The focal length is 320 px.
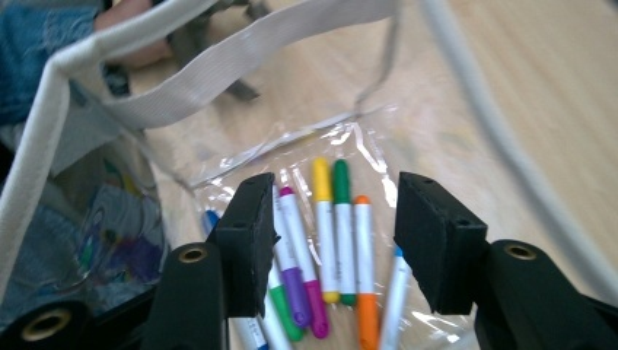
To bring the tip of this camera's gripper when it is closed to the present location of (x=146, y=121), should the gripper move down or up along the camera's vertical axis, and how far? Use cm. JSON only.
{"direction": "up", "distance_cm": 3.4}

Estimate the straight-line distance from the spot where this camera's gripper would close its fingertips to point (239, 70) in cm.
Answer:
11.9

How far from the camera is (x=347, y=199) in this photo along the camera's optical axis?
0.980 ft

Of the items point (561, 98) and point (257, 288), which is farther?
point (561, 98)

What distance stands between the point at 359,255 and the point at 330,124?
138 mm

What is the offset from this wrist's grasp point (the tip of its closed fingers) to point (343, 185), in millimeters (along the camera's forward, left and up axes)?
(190, -24, -4)

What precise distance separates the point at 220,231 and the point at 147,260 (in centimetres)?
27.9

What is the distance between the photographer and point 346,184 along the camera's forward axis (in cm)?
30.3

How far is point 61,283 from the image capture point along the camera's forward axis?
0.898ft

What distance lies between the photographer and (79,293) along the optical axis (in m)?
0.289

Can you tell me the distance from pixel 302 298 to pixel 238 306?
203 millimetres

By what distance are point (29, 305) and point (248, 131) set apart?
0.744 feet

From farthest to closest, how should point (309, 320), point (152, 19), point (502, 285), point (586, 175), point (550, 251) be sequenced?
1. point (586, 175)
2. point (550, 251)
3. point (309, 320)
4. point (152, 19)
5. point (502, 285)

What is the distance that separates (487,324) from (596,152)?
1.256 feet

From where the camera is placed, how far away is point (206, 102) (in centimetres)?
18.5

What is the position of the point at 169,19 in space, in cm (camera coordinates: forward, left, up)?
(13.2, 5.8, 6.5)

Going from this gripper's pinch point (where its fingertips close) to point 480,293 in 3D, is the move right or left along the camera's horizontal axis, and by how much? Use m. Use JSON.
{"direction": "right", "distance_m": 0.031}

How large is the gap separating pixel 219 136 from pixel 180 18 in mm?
205

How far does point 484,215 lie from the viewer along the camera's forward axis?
310mm

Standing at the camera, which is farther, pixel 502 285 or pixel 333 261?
pixel 333 261

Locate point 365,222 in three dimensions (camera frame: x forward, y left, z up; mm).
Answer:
(292, -52, -44)

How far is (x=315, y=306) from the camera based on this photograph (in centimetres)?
26.6

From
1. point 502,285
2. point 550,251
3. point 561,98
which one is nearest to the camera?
point 502,285

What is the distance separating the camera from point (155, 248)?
11.99 inches

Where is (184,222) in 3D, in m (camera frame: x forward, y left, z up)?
(0.302, 0.118, -0.045)

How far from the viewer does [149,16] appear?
12.6cm
